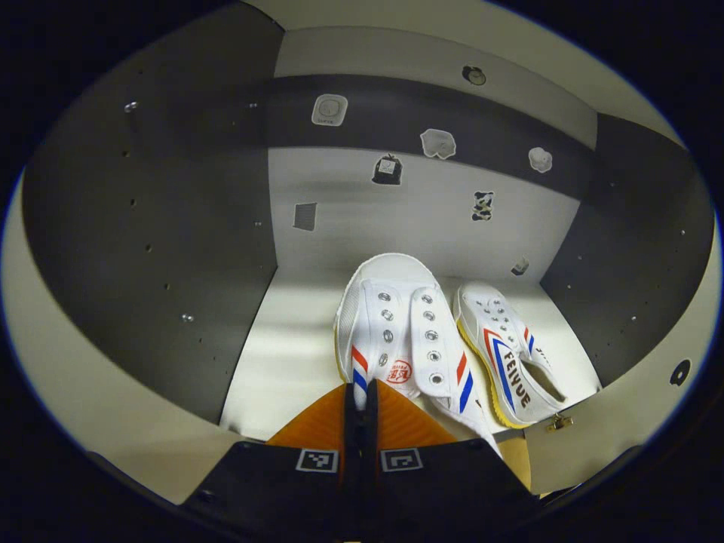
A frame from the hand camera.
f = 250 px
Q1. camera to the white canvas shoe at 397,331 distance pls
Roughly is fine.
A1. The depth is 16 cm.

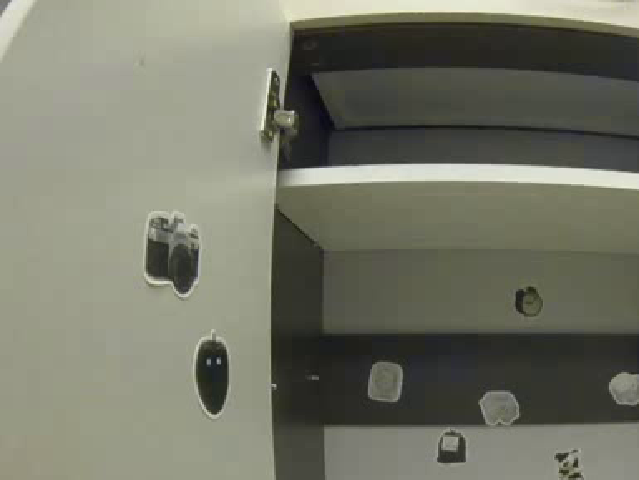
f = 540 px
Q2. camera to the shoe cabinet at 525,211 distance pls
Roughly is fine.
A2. The depth is 49 cm.

